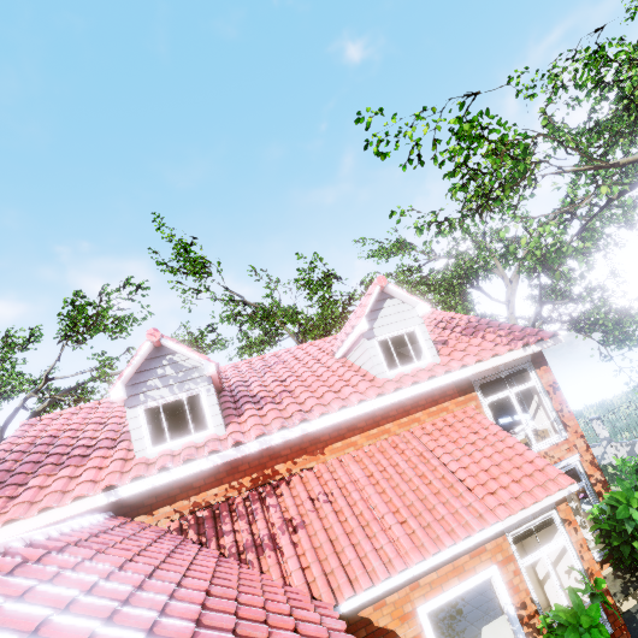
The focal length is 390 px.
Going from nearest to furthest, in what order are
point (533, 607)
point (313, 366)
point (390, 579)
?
point (390, 579) → point (533, 607) → point (313, 366)

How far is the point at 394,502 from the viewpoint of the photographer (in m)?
7.65

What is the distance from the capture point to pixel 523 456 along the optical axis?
8.32m

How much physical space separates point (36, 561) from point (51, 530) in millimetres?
1322

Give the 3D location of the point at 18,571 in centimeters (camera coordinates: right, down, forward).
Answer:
(-301, 256, 392)

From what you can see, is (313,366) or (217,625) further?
(313,366)

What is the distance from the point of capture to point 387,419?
973cm

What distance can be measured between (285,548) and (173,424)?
9436 mm

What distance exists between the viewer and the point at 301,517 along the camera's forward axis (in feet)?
25.4

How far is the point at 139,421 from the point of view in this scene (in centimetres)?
874

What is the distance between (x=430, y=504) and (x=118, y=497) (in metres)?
6.20

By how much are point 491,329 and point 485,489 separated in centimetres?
613

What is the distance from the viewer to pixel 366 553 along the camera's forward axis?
6.69 metres

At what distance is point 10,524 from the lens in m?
7.20

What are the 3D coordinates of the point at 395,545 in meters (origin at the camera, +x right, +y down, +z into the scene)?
(1.43, 4.23, 6.82)

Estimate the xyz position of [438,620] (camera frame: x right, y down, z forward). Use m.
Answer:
(3.28, 8.25, 9.85)

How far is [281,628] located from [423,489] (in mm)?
4307

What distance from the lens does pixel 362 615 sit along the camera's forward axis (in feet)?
20.5

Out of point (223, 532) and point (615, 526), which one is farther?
point (615, 526)

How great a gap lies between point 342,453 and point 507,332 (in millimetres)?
6494

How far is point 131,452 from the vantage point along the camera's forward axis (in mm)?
9019

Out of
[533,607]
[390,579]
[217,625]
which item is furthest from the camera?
[533,607]
